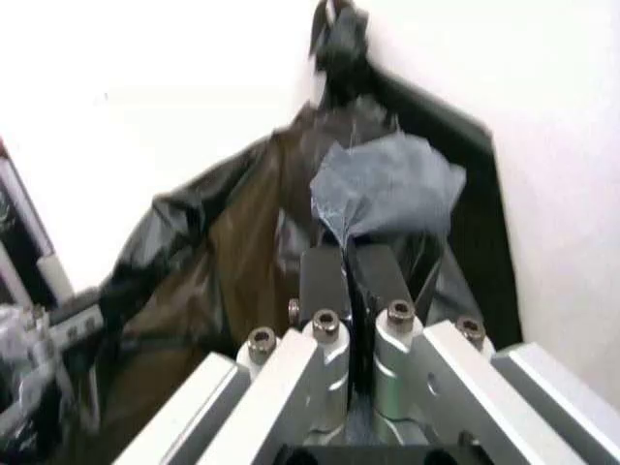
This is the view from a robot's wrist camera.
### Depth estimate for the spot at 180,29, please. Report lengths in centimeters.
44.9 centimeters

### How far off is the spot at 535,190 from whoever took this picture, in centimeters?
36.3 centimeters

### How far apart, point to point, are the spot at 535,190 and the spot at 199,117, in centimeters?
45.9 centimeters

### Less than 3.7 centimeters between the lens and the spot at 333,323? Yes or no?
No

### What's the camera's distance to the spot at 604,278, in centimeters?
36.5 centimeters

